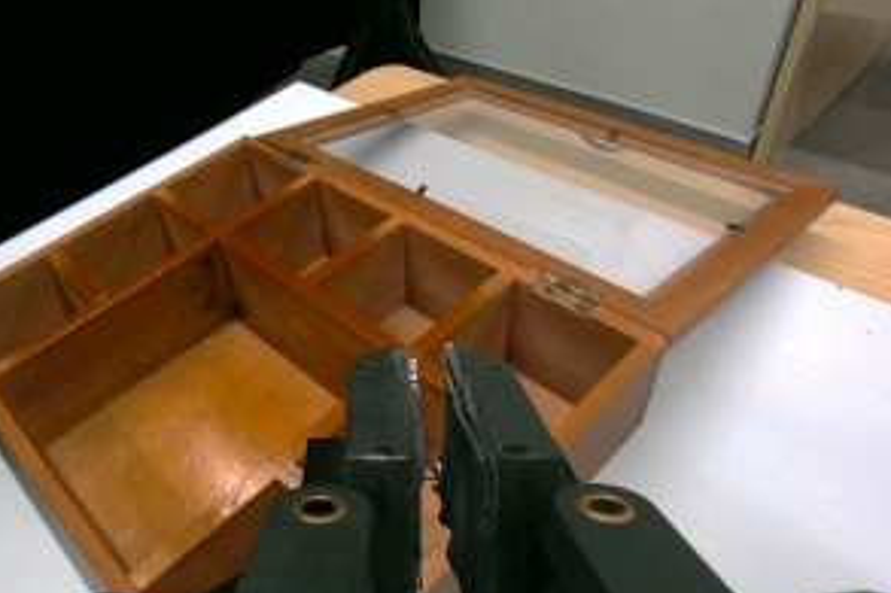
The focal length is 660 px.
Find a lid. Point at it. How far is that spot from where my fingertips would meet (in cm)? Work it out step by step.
Where the fingertips would meet: at (419, 396), depth ≈ 11.2 cm
Lid: at (643, 214), depth ≈ 35.8 cm
Ahead = object depth - fingertip depth = 35.8 - 11.2 = 24.6 cm
Right of the fingertips ≈ 14.1 cm
Down from the fingertips ≈ -8.5 cm
Total distance = sqrt(ahead^2 + right^2 + down^2) = sqrt(24.6^2 + 14.1^2 + (-8.5)^2) = 29.6 cm
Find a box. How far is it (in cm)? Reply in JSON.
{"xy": [445, 244], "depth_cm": 29.3}
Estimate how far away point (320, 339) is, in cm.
28.9
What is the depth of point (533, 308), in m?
0.271
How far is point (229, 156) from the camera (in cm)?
37.3
